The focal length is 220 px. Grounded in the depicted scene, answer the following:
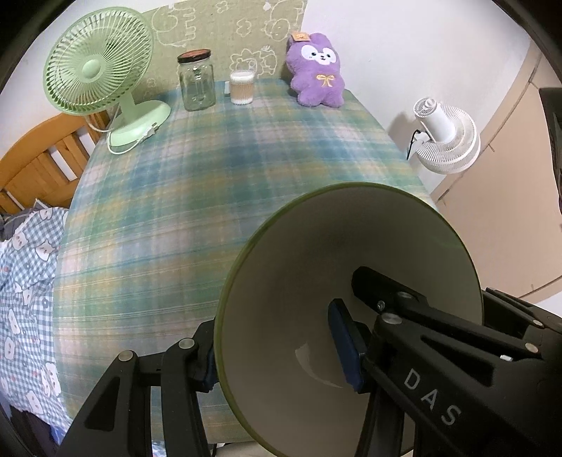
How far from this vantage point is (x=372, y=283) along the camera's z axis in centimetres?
10.2

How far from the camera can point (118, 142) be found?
32.7 cm

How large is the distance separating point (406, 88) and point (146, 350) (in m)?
0.964

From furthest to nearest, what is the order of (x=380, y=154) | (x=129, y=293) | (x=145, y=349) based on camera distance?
(x=380, y=154) → (x=129, y=293) → (x=145, y=349)

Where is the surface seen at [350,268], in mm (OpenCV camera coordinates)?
(38, 14, 119)

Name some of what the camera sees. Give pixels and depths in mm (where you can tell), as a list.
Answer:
- green fan (95, 66)
- bowl (347, 298)
- white fan (446, 140): 513 mm
- purple plush (315, 70): 367 mm
- glass jar (195, 82)

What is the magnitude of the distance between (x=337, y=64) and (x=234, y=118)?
29.2 centimetres

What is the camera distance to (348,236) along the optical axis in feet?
0.355

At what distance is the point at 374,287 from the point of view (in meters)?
0.099

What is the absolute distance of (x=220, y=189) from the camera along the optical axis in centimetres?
29.9

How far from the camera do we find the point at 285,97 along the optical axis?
1.450 feet

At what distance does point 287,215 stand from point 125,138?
0.470 m

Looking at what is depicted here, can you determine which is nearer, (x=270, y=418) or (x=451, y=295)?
(x=270, y=418)

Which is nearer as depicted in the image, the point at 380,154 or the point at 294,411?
the point at 294,411

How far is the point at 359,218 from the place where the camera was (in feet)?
0.327

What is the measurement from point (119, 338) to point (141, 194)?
216 millimetres

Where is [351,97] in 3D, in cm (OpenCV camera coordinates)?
(19.4, -41.8, 48.9)

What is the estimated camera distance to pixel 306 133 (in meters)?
0.379
